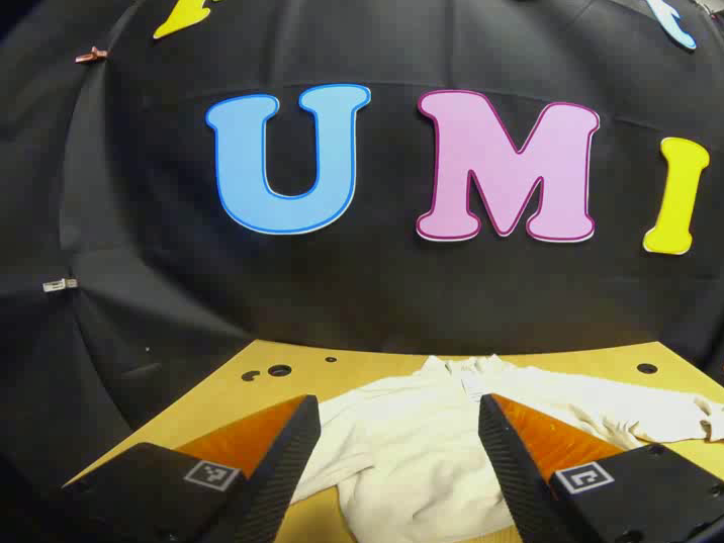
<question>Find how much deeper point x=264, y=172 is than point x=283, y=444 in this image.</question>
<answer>48.3 cm</answer>
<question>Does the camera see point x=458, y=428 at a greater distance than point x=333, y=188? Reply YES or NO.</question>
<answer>NO</answer>
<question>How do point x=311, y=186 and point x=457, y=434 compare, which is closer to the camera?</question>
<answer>Point x=457, y=434</answer>
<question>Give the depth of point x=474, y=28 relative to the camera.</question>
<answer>41.3 cm</answer>
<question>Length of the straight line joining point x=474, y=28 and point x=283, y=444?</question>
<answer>70.1 cm</answer>
